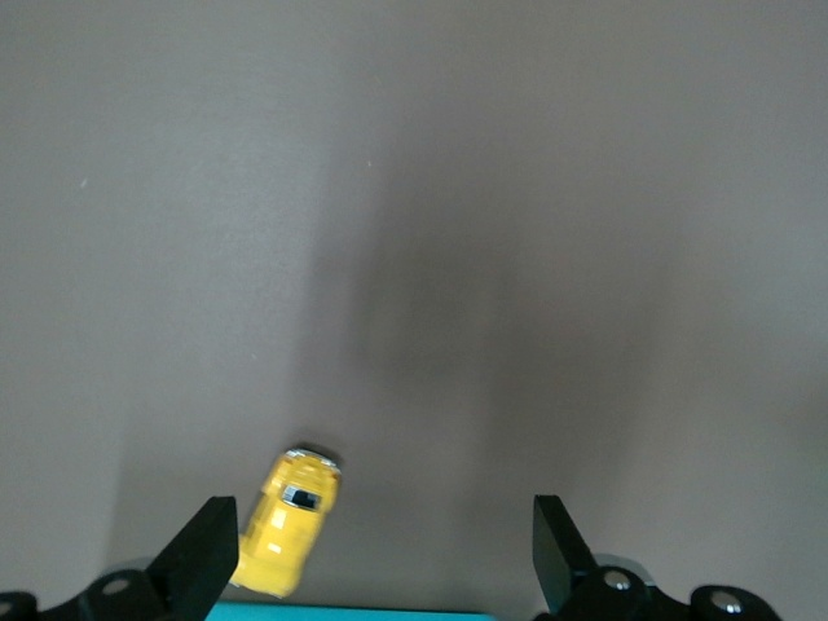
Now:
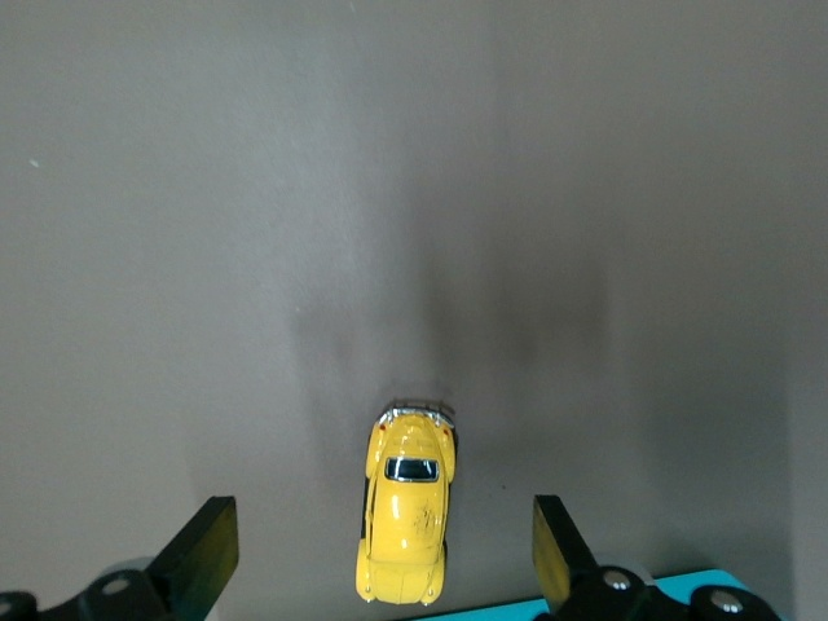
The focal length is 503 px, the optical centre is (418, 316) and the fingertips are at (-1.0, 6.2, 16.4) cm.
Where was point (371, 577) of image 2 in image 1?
[247, 569]
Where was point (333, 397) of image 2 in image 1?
[256, 427]
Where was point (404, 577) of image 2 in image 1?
[270, 574]
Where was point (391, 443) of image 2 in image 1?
[290, 474]
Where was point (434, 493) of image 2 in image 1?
[312, 519]
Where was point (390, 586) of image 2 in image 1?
[257, 578]
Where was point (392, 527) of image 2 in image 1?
[273, 535]
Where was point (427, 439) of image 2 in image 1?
[318, 478]
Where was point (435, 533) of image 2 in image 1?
[302, 547]
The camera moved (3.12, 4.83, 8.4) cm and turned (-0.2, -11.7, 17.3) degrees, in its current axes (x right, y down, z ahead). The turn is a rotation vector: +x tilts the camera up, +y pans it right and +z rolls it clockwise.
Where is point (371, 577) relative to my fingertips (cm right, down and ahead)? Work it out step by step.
In image 1: (247, 569)
Lens distortion: small
With the camera's turn undone = (247, 569) rotated by (0.2, 11.7, -17.3) degrees = (433, 582)
Shift in x = 433 − 371 = 62 px
Pixels from centre = 433 − 418 = 15 px
Depth = (focal length × move right − pixels from centre × move ahead) / shift = (503 × 3.12 − 15 × 8.4) / 62 = (1569.36 − 126) / 62 = 1443.36 / 62 = 23.3 cm
Right of the camera ≈ -2.1 cm
Down from the camera ≈ 12.3 cm
From the fingertips = (right, down, depth) − fingertips = (-2.1, 12.3, 23.3) − (-1.0, 6.2, 16.4) = (-1.1, 6.1, 6.9) cm
Is that point where the fingertips would close? no
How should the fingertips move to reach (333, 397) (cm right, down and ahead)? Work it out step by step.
In image 1: (256, 427)
Lens distortion: small
With the camera's turn undone = (256, 427) rotated by (0.2, 11.7, -17.3) degrees = (400, 448)
Shift in x = 400 − 333 = 67 px
Pixels from centre = 400 − 418 = -18 px
Depth = (focal length × move right − pixels from centre × move ahead) / shift = (503 × 3.12 − (-18) × 8.4) / 67 = (1569.36 − (-151.2)) / 67 = 1720.56 / 67 = 25.7 cm
Right of the camera = (x − centre x) × depth / focal length = (333 − 418) × 25.7 / 503 = -4.3 cm
Down from the camera = (y − centre y) × depth / focal length = (397 − 316) × 25.7 / 503 = 4.1 cm
From the fingertips = (right, down, depth) − fingertips = (-4.3, 4.1, 25.7) − (-1.0, 6.2, 16.4) = (-3.3, -2.1, 9.3) cm
Is that point where the fingertips would close? no
